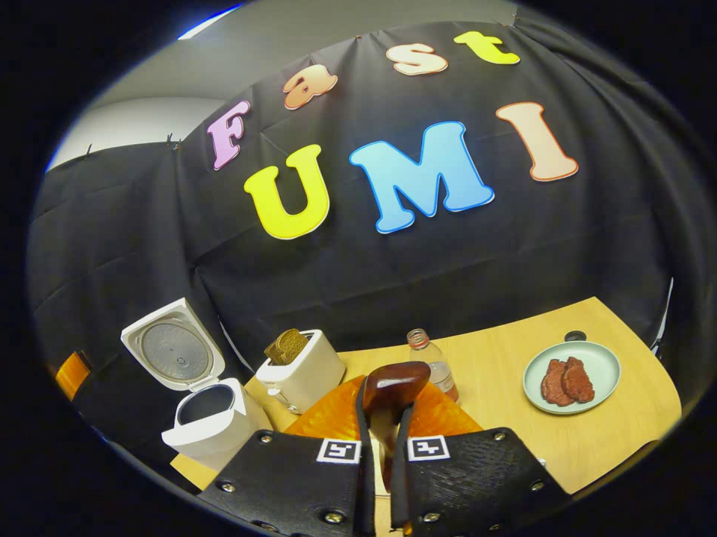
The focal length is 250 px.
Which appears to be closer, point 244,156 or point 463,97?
point 463,97

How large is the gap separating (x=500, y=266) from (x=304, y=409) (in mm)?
657

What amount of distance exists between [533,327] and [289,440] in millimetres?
609

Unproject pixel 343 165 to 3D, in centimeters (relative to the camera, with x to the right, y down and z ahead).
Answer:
(-4.9, -34.8, 65.8)

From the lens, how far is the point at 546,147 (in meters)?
0.44

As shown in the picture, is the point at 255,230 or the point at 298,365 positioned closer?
the point at 298,365

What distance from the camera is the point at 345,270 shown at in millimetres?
748

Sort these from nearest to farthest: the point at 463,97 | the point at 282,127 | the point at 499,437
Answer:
1. the point at 499,437
2. the point at 463,97
3. the point at 282,127

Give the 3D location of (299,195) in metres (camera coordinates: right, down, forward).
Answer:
(-0.193, -0.265, 0.722)

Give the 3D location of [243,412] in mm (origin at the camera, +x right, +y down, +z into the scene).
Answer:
(-223, 299, 333)

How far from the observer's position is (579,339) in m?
0.32

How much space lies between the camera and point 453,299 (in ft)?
2.18

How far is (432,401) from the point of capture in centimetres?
9.8

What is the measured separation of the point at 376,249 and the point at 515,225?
41.0 cm

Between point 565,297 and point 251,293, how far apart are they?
111.8 cm

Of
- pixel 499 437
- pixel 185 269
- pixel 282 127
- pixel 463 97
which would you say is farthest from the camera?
pixel 185 269

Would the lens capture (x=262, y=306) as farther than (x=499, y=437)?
Yes

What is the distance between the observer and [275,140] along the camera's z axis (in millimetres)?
692

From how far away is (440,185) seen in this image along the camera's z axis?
0.59m

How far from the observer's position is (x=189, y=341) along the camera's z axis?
440 mm

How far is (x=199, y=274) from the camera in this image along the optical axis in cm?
89.1

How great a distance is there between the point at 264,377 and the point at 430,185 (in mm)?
677

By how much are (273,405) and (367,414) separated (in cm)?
60.8
